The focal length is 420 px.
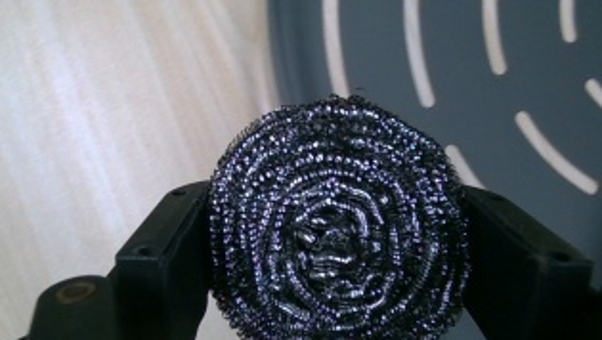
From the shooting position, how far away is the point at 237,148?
0.272 feet

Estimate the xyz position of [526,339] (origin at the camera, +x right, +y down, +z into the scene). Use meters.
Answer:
(0.037, 0.028, 0.069)

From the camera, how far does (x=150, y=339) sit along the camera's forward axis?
66 millimetres

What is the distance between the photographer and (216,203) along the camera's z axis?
0.273 ft

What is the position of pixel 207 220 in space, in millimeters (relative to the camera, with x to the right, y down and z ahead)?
(-19, 10, 85)

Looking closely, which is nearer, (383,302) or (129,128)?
(383,302)

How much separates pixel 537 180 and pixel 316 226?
17.4 centimetres

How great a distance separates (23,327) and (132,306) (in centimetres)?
16.7

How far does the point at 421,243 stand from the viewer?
0.264ft

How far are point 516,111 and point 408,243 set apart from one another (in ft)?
0.53

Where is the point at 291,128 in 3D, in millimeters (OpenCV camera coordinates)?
(-2, -8, 81)

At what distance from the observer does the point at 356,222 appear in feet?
0.26

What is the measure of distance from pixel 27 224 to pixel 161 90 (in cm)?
8.9

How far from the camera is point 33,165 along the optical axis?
0.627 ft

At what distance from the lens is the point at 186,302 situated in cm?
7.5

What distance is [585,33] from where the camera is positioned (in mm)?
214

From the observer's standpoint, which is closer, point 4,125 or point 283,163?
point 283,163

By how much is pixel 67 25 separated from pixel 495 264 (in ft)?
0.68

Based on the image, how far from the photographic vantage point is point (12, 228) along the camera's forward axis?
189mm

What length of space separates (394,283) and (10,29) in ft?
0.69
